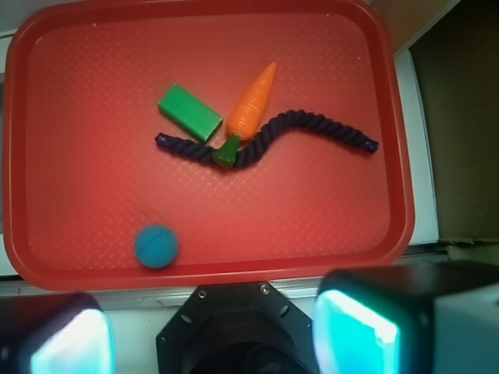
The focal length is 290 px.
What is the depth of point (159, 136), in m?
0.28
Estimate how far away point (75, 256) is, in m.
0.28
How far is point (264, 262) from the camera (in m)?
0.29
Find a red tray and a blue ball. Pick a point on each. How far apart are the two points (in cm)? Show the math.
Red tray: at (212, 272), depth ≈ 27.4 cm
Blue ball: at (156, 246), depth ≈ 25.6 cm
Difference across the image ≈ 5.7 cm
Depth difference = 27.4 - 25.6 = 1.8 cm
Distance = √(difference across the image² + depth difference²) = √(5.7² + 1.8²) = 6.0 cm
